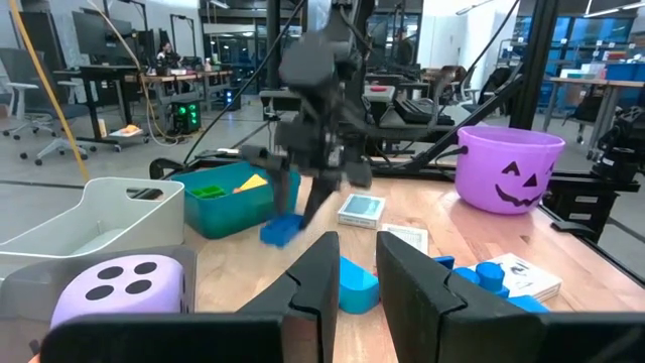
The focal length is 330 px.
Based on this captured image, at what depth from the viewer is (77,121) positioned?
4255mm

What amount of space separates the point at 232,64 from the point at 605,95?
4.759 meters

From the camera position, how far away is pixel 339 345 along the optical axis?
0.301 metres

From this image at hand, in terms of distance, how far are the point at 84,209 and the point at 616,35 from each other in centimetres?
596.6

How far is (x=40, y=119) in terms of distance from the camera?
11.658 feet

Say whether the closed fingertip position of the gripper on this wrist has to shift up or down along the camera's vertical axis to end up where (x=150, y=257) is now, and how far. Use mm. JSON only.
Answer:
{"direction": "down", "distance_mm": 43}

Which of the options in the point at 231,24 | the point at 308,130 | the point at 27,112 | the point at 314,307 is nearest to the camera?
the point at 314,307

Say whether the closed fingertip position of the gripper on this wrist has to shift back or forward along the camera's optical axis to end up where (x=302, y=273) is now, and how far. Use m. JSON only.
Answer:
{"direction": "back", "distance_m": 0.035}

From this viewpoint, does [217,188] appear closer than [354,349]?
No

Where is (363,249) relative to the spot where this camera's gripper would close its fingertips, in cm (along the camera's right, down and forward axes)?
(4.4, 7.2, 34.9)

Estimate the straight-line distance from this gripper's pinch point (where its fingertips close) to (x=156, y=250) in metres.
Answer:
0.250

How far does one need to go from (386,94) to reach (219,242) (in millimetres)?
948

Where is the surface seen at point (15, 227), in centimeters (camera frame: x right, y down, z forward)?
(-211.1, 28.9, 220.6)

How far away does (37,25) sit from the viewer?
338.9 centimetres

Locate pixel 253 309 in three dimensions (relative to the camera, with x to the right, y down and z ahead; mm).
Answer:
(-13, 23, 59)

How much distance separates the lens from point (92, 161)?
3433 mm

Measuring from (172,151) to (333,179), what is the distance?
3.912 meters

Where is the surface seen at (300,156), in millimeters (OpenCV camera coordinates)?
(-30, -35, 410)

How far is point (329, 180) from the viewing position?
419mm

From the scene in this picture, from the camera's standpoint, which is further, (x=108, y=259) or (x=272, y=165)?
(x=272, y=165)

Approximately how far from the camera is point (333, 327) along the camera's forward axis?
0.081m

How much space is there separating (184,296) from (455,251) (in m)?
0.354

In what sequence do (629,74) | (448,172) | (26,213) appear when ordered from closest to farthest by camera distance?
1. (448,172)
2. (26,213)
3. (629,74)

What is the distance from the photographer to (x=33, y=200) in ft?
8.604

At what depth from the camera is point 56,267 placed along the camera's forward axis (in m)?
0.269

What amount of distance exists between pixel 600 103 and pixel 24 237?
15.958ft

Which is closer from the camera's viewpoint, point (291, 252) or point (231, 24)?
point (291, 252)
